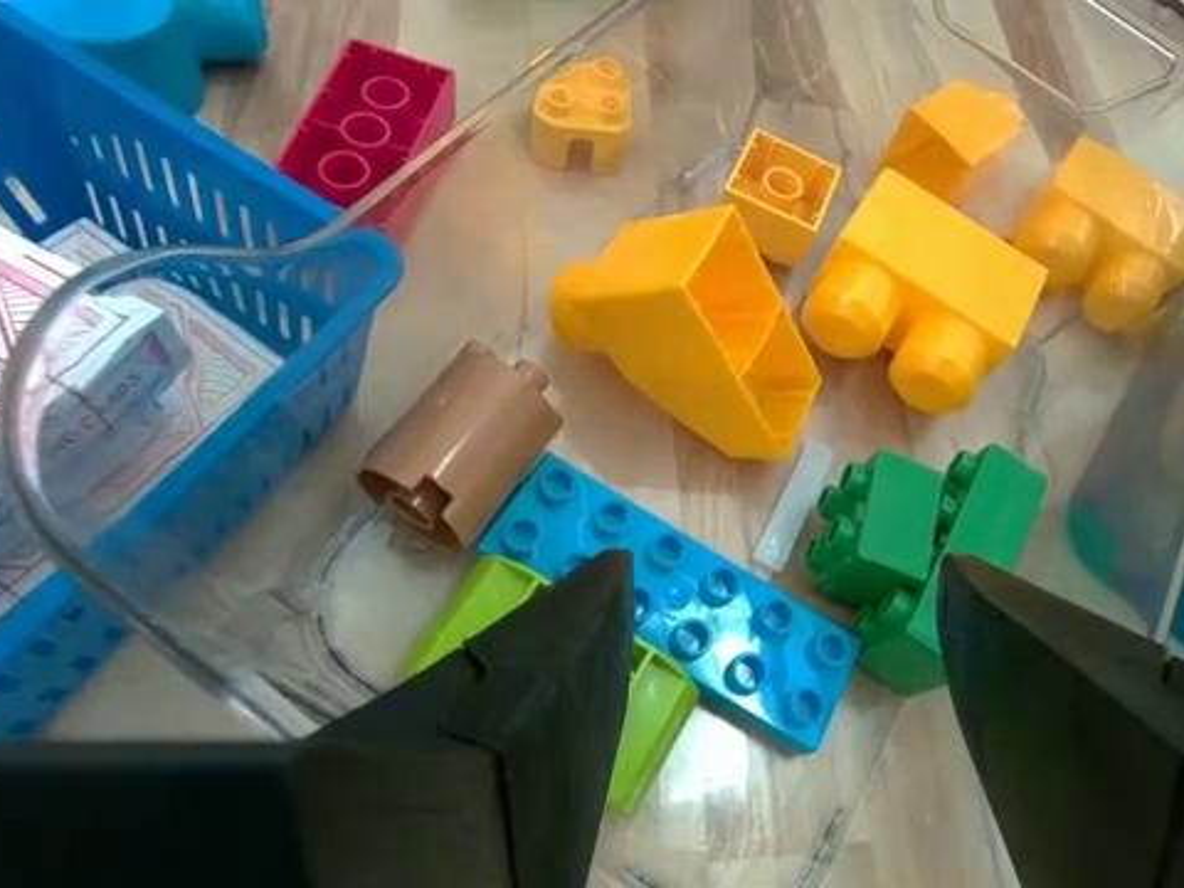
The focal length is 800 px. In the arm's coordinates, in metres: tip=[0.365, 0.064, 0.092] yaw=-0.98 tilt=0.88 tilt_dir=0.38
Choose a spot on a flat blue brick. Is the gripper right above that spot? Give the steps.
Flat blue brick: at (667, 605)
Spot straight below the gripper: (666, 703)
Error right in the picture ~ 0.001 m
Error up in the picture ~ 0.025 m
Picture right, in the arm's axes = (cos(yaw), sin(yaw)) = (cos(-0.98), sin(-0.98)) = (0.557, -0.830)
Picture up, in the arm's axes = (-sin(yaw), cos(yaw)) = (0.830, 0.557)
Move = error right * picture right + error up * picture up = 0.001 * (0.557, -0.830) + 0.025 * (0.830, 0.557) = (0.021, 0.013) m
Target = tip + move = (0.365, 0.064) + (0.021, 0.013) = (0.386, 0.077) m
Length of the move = sqrt(0.021**2 + 0.013**2) = 0.025 m
Lined up (within 0.02 m)? 0.025 >= 0.02, so no
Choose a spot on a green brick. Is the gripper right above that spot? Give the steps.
Green brick: at (911, 543)
Spot straight below the gripper: (666, 703)
Error right in the picture ~ 0.059 m
Error up in the picture ~ 0.040 m
Picture right, in the arm's axes = (cos(yaw), sin(yaw)) = (cos(-0.98), sin(-0.98)) = (0.557, -0.830)
Picture up, in the arm's axes = (-sin(yaw), cos(yaw)) = (0.830, 0.557)
Move = error right * picture right + error up * picture up = 0.059 * (0.557, -0.830) + 0.040 * (0.830, 0.557) = (0.066, -0.027) m
Target = tip + move = (0.365, 0.064) + (0.066, -0.027) = (0.431, 0.037) m
Length of the move = sqrt(0.066**2 + (-0.027)**2) = 0.071 m
Lined up (within 0.02 m)? 0.071 >= 0.02, so no
